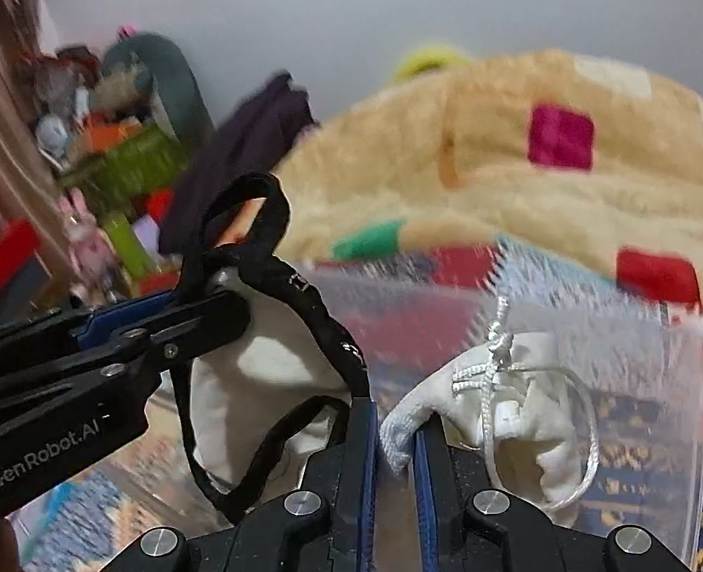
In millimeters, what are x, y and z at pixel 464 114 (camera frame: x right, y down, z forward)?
(145, -226, 563)

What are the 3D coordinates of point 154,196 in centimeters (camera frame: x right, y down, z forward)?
(-54.4, -24.7, 117.3)

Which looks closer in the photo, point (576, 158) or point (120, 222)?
point (576, 158)

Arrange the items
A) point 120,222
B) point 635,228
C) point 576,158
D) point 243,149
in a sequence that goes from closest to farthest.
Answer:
point 635,228 < point 576,158 < point 243,149 < point 120,222

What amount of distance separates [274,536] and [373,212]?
0.538 m

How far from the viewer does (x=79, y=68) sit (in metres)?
1.559

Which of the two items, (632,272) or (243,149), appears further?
(243,149)

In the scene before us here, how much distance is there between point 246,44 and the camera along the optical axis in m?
1.462

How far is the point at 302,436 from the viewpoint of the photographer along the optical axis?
0.561 feet

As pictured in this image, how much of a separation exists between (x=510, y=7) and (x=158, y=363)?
1368 mm

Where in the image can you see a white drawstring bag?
(520, 428)

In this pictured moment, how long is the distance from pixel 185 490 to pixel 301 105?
820mm

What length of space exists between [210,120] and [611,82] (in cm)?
157.9

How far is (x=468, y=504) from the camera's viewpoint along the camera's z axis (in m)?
0.073

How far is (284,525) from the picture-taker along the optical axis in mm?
70

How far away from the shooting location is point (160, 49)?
1476mm

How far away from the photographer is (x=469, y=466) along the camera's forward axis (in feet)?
0.285

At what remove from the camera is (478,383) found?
0.377ft
